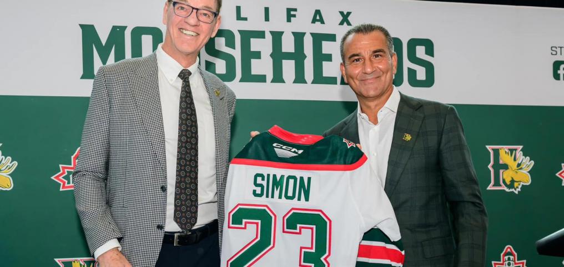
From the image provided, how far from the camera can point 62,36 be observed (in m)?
2.89

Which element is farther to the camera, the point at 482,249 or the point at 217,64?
the point at 217,64

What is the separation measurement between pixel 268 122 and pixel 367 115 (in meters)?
1.13

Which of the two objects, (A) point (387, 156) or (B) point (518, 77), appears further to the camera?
(B) point (518, 77)

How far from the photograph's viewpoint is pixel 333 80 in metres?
3.22

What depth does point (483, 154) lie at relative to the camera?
340cm

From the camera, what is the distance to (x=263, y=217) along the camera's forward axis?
180cm

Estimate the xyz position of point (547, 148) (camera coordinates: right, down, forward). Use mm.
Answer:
(1919, 106, 3484)

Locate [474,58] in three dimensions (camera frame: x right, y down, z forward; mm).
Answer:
(1375, -534, 3447)

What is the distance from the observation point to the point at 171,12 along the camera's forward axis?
1.82 meters

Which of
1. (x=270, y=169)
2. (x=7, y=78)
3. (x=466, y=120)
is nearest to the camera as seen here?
(x=270, y=169)

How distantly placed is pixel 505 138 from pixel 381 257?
2.14 metres

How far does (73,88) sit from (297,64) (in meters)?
1.39

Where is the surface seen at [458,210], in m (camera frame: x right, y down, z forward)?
(0.68, 0.30, 1.87)

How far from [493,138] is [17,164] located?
10.2ft

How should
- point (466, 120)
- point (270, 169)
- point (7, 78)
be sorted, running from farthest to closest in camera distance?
1. point (466, 120)
2. point (7, 78)
3. point (270, 169)

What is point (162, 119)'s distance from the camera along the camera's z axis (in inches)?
69.0

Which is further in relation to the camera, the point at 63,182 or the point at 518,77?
the point at 518,77

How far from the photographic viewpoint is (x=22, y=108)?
2.82 meters

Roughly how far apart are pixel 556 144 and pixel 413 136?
216cm

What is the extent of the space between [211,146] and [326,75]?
1518 millimetres

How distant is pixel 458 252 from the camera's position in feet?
6.03

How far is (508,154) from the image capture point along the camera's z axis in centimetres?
343
